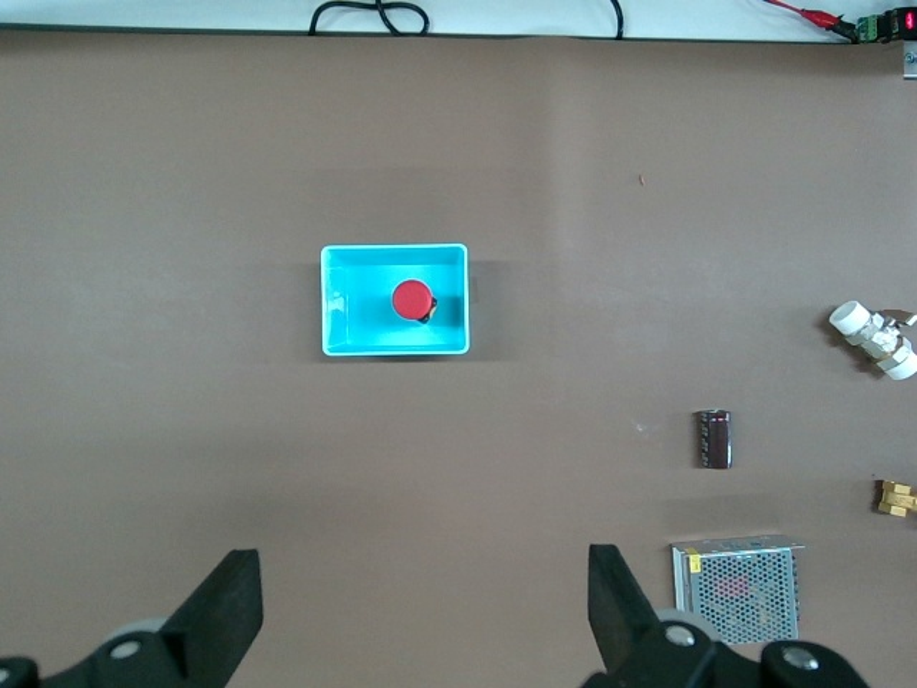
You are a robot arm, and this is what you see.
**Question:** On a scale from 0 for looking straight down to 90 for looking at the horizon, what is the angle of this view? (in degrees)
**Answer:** 1 degree

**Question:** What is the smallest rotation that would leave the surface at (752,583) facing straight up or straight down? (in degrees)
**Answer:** 1 degree

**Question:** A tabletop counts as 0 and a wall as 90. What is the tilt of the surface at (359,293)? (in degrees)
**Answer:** 2 degrees

